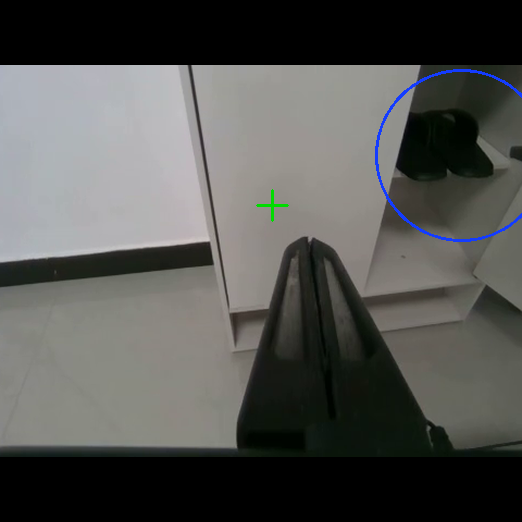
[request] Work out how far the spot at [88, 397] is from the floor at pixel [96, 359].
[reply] 2.2 in.
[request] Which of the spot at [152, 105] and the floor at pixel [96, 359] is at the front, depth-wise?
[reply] The spot at [152, 105].
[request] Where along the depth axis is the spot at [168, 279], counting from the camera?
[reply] 25.4 in.
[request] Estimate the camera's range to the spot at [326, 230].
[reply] 15.6 in.
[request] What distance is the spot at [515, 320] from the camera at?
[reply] 22.5 in.
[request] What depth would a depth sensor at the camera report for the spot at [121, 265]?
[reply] 25.2 in.
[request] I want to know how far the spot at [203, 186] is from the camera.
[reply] 13.3 in.
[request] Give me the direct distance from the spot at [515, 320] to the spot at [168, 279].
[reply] 23.7 in.
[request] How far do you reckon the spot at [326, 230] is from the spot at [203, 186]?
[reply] 5.7 in.
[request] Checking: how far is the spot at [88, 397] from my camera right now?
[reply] 20.6 in.
